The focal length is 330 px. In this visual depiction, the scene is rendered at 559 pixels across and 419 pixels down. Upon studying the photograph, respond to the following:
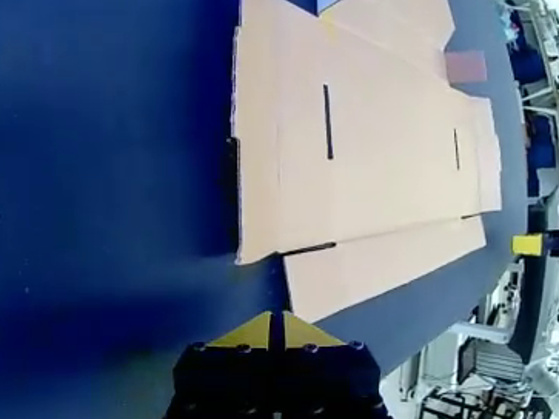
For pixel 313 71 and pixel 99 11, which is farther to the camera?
pixel 313 71

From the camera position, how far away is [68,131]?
100 millimetres

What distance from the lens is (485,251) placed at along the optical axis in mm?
363

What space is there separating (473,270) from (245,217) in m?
0.333

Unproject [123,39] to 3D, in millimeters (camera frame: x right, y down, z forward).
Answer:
(-65, -70, 110)

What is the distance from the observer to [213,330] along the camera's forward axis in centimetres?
13.7

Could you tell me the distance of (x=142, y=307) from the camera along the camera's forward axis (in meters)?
0.118

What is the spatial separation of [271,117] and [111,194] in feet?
0.261

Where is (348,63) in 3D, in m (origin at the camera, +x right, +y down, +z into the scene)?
(0.044, -0.092, 0.189)

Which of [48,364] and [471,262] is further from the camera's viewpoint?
[471,262]

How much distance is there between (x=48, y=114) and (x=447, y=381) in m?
2.037

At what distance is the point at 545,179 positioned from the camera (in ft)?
10.559

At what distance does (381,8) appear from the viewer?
218 millimetres

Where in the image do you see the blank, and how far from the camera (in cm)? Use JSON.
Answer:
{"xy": [356, 134], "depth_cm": 19.3}

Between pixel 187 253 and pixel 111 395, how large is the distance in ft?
0.237

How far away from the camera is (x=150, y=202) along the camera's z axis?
0.397 ft

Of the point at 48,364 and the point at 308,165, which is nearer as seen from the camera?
the point at 48,364

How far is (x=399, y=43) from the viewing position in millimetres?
230
